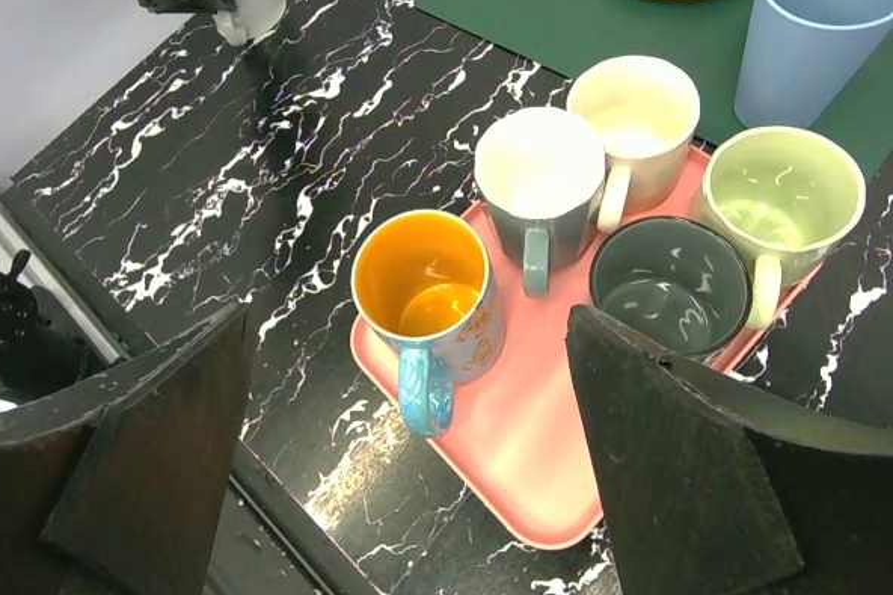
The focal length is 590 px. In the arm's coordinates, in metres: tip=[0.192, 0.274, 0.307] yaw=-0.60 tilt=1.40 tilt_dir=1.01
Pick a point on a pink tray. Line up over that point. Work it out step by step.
Pink tray: at (516, 446)
Going straight down, the gripper lands at: (518, 482)
Offset right in the image ≈ 0.000 m
Offset up in the image ≈ 0.023 m
Image right, in the arm's axes = (cos(yaw), sin(yaw)) = (cos(-0.60), sin(-0.60)) = (0.825, -0.565)
Image up, in the arm's axes = (-sin(yaw), cos(yaw)) = (0.565, 0.825)
Move = offset right × image right + offset up × image up = 0.000 × (0.825, -0.565) + 0.023 × (0.565, 0.825) = (0.013, 0.019) m
New position = tip + move = (0.192, 0.274) + (0.013, 0.019) = (0.205, 0.293) m
Length of the move = √(0.013² + 0.019²) = 0.023 m
Already lined up (within 0.02 m)? 0.023 ≥ 0.02, so no
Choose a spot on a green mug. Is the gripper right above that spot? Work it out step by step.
Green mug: at (783, 191)
Going straight down, the gripper lands at: (518, 482)
Offset right in the image ≈ 0.199 m
Offset up in the image ≈ 0.170 m
Image right, in the arm's axes = (cos(yaw), sin(yaw)) = (cos(-0.60), sin(-0.60)) = (0.825, -0.565)
Image up, in the arm's axes = (-sin(yaw), cos(yaw)) = (0.565, 0.825)
Move = offset right × image right + offset up × image up = 0.199 × (0.825, -0.565) + 0.170 × (0.565, 0.825) = (0.260, 0.028) m
New position = tip + move = (0.192, 0.274) + (0.260, 0.028) = (0.452, 0.302) m
Length of the move = √(0.260² + 0.028²) = 0.262 m
Lined up (within 0.02 m)? 0.262 ≥ 0.02, so no
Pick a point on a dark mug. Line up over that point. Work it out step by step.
Dark mug: at (667, 274)
Going straight down, the gripper lands at: (518, 482)
Offset right in the image ≈ 0.115 m
Offset up in the image ≈ 0.124 m
Image right, in the arm's axes = (cos(yaw), sin(yaw)) = (cos(-0.60), sin(-0.60)) = (0.825, -0.565)
Image up, in the arm's axes = (-sin(yaw), cos(yaw)) = (0.565, 0.825)
Move = offset right × image right + offset up × image up = 0.115 × (0.825, -0.565) + 0.124 × (0.565, 0.825) = (0.165, 0.037) m
New position = tip + move = (0.192, 0.274) + (0.165, 0.037) = (0.357, 0.311) m
Length of the move = √(0.165² + 0.037²) = 0.169 m
Already lined up (within 0.02 m)? 0.169 ≥ 0.02, so no
